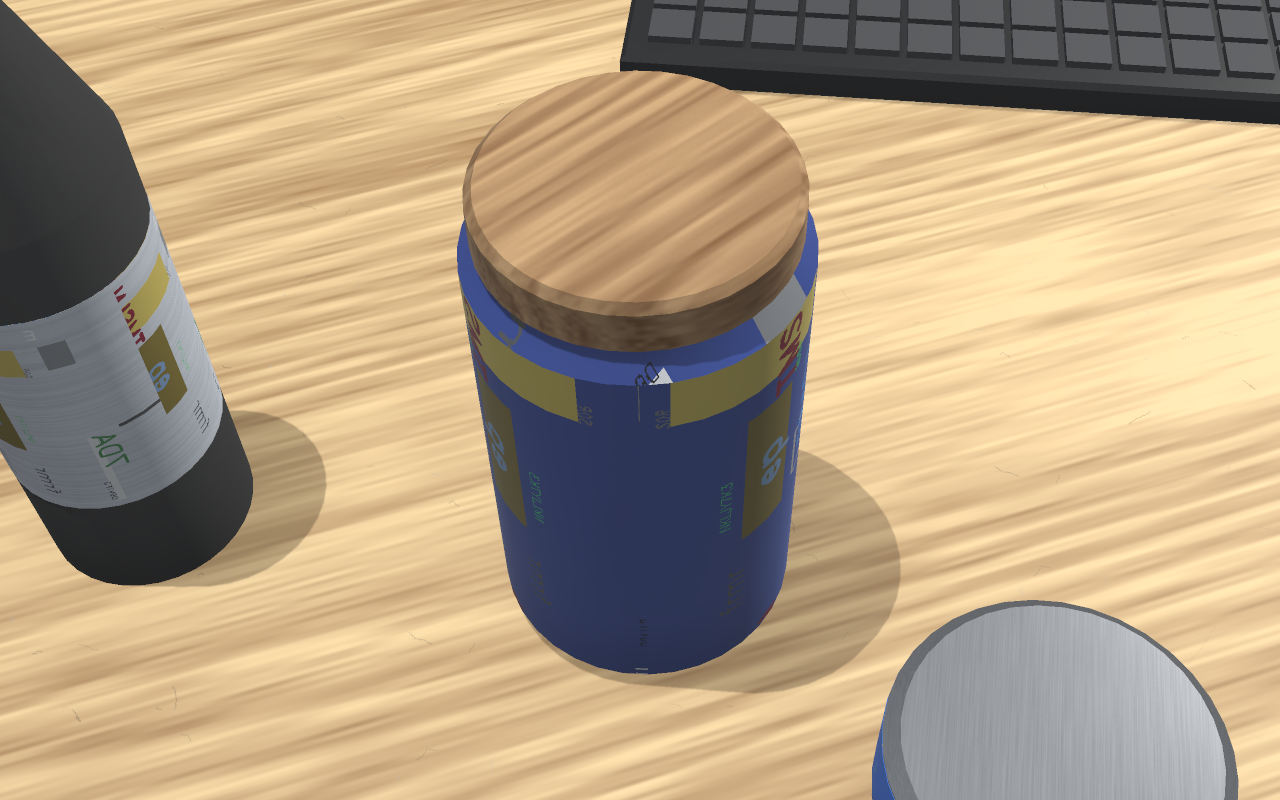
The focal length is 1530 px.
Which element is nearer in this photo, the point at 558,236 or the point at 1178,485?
the point at 558,236

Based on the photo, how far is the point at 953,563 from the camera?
44.1 centimetres

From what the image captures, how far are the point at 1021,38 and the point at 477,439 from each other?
0.254m

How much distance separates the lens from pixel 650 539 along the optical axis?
361 mm

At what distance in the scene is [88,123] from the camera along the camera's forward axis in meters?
0.342

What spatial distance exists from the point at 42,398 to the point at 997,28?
365 millimetres

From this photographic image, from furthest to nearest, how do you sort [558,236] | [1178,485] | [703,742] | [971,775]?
[1178,485]
[703,742]
[971,775]
[558,236]

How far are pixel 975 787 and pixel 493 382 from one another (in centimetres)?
14.9

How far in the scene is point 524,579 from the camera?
16.01 inches

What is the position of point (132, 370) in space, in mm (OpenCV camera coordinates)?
(-126, -7, 379)

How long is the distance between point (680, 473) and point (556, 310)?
0.055m

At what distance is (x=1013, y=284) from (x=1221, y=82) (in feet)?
0.391

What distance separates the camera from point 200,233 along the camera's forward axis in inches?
20.82

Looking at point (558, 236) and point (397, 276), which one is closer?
point (558, 236)

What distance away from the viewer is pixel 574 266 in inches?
12.15

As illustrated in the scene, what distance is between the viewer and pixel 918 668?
38.1cm

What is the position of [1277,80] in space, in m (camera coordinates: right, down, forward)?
(0.228, -0.114, 0.546)

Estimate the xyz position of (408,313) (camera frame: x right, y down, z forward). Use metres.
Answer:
(-0.076, -0.029, 0.504)

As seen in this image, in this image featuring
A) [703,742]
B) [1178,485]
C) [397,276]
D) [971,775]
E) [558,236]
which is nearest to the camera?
[558,236]

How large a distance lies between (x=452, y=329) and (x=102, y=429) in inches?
5.47

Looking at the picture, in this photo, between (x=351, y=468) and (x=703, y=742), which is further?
(x=351, y=468)

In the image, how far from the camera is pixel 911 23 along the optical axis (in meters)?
0.565

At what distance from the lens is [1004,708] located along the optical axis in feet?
1.228
